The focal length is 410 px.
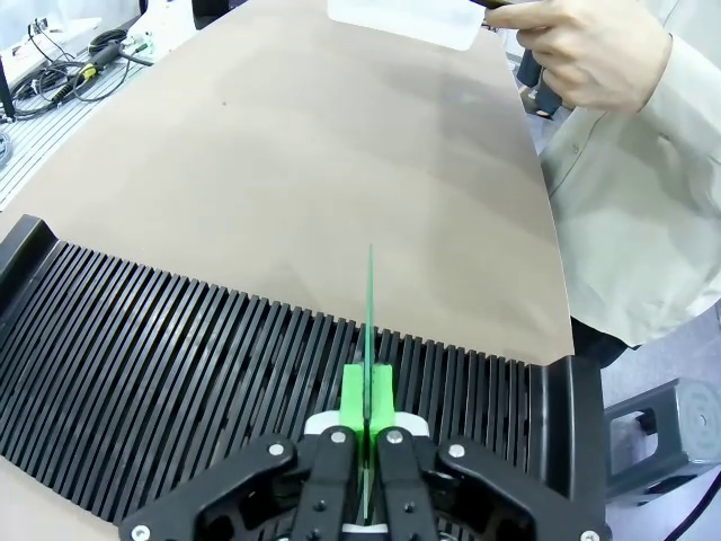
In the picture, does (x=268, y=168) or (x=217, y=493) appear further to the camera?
(x=268, y=168)

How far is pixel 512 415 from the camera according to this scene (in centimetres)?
25.0

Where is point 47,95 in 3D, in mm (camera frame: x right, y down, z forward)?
(-770, -454, 701)

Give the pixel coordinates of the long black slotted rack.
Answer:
[170,373]

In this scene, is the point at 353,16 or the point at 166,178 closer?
the point at 166,178

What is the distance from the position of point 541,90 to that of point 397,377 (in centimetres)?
271.1

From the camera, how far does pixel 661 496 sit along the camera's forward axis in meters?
1.002

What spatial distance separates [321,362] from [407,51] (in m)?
0.607

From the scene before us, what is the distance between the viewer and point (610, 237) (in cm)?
39.3

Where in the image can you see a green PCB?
(371, 339)

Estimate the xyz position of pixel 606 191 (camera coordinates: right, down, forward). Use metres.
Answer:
(0.272, -0.098, 0.383)

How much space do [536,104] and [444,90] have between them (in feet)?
7.237

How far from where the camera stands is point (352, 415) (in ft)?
0.406

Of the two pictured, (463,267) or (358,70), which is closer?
(463,267)

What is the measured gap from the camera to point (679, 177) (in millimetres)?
298

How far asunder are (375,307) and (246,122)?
28.5cm

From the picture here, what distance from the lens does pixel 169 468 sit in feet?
0.660

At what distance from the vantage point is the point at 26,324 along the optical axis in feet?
0.756

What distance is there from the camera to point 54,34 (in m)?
0.833
